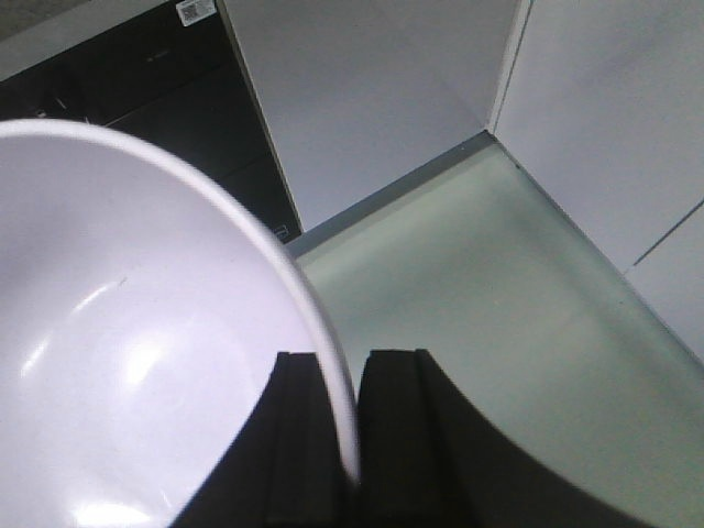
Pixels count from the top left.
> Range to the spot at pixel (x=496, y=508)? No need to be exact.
6cm
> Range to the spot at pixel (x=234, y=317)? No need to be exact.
14cm
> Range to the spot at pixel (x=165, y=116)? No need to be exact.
69cm
